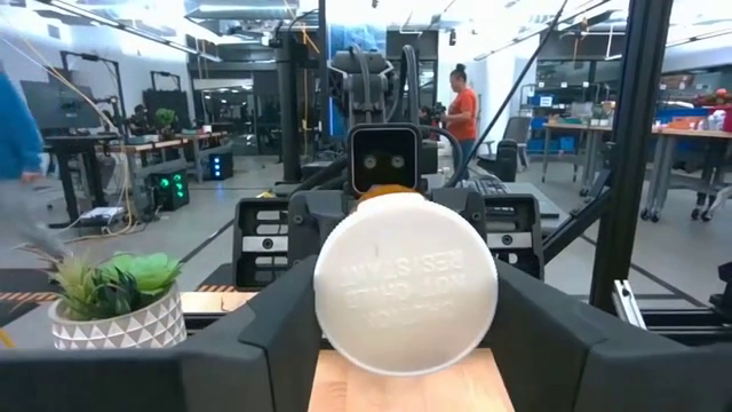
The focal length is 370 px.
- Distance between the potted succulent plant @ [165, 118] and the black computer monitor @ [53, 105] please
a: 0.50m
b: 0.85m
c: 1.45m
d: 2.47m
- c
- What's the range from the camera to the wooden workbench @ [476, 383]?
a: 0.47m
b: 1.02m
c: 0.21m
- a
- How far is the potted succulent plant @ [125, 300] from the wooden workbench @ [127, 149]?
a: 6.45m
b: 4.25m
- b
